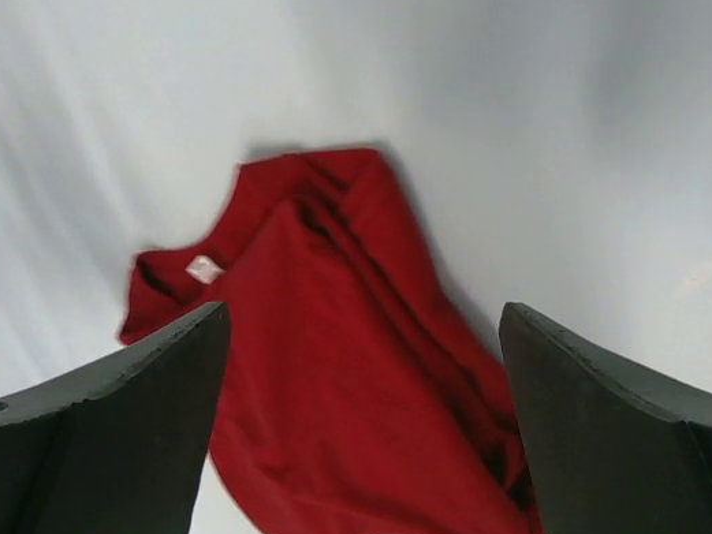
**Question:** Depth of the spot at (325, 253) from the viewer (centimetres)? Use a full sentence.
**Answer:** Looking through the camera, the spot at (325, 253) is about 25.0 centimetres away.

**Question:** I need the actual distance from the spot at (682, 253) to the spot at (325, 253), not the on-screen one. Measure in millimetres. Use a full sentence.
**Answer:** The real-world distance between the spot at (682, 253) and the spot at (325, 253) is approximately 148 millimetres.

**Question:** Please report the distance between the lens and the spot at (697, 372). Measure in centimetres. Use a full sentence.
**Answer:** In this image, the depth of the spot at (697, 372) is roughly 22.0 centimetres.

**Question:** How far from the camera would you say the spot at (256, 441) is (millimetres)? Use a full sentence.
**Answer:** From where the picture was taken, the spot at (256, 441) is about 342 millimetres away.

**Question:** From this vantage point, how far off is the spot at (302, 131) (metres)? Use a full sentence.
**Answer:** The camera sees the spot at (302, 131) at a depth of 0.260 metres.

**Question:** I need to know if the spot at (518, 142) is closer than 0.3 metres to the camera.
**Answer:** Yes

